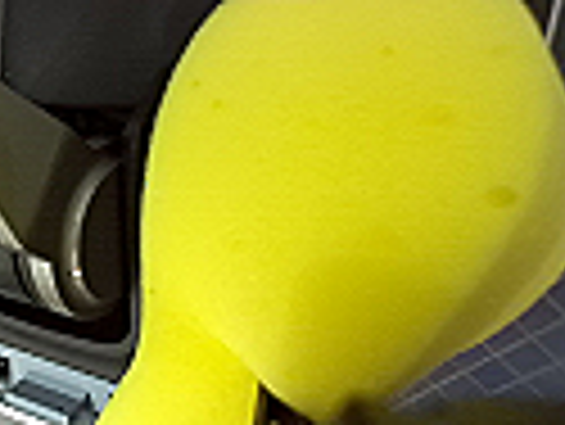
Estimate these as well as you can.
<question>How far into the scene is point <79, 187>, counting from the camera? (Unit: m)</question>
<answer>0.220 m</answer>
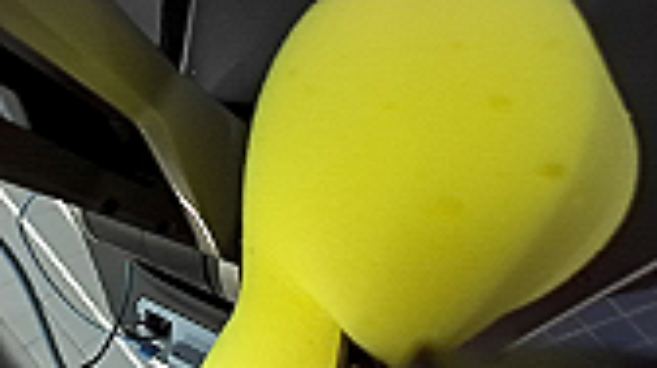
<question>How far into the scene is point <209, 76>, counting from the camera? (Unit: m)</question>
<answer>0.339 m</answer>
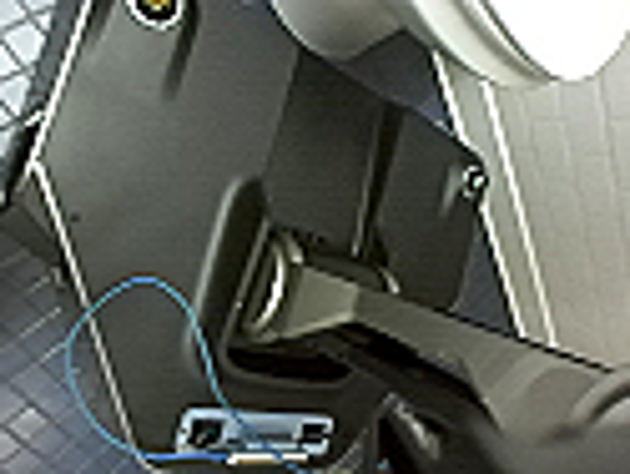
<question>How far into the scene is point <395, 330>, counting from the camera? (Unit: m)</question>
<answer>0.359 m</answer>
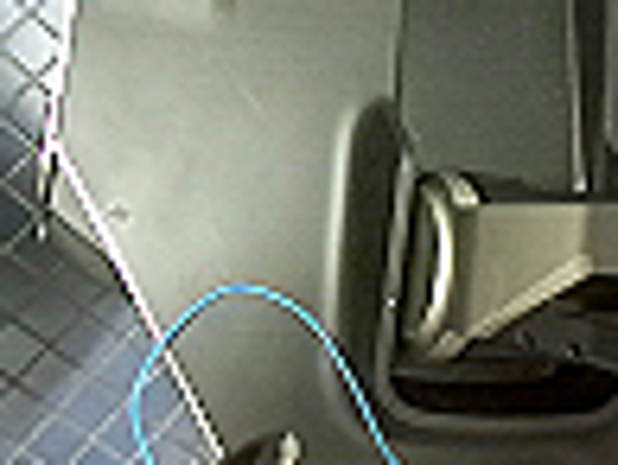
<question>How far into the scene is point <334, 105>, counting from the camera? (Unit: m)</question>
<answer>0.412 m</answer>
